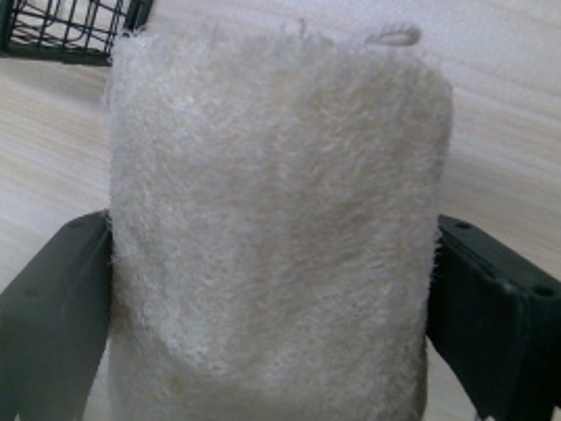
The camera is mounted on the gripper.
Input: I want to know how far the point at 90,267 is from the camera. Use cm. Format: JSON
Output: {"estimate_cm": 7.6}
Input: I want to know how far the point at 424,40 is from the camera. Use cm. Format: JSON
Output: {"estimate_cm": 15.8}
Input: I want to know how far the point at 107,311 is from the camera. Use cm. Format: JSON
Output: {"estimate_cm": 8.4}
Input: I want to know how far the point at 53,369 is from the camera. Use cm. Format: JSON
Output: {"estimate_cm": 6.4}
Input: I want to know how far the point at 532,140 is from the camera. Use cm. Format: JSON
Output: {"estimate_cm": 16.3}
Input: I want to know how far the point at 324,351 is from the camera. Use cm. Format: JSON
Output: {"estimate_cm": 7.4}
